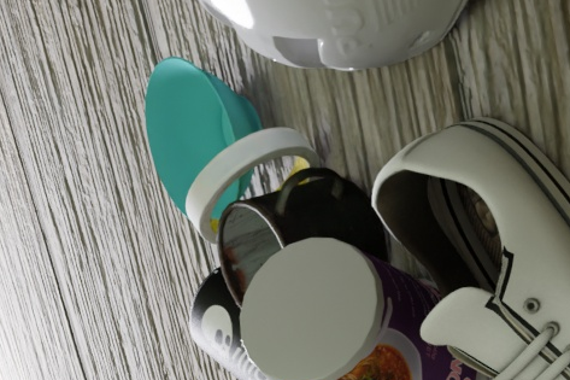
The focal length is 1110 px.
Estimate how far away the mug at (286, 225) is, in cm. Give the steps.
Edge pixels: (218, 256), (373, 208)
Real size ≈ 10.4 cm
Size in the image = sqrt((373 - 218)^2 + (256 - 208)^2) = 162 px
Distance = focal length * real size / size in the image = 1110 * 10.4 / 162 = 71.3 cm
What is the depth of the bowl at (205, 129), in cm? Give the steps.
Edge pixels: (186, 60), (186, 214)
Real size ≈ 11.0 cm
Size in the image = 214 - 60 = 154 px
Distance = focal length * real size / size in the image = 1110 * 11.0 / 154 = 79.3 cm
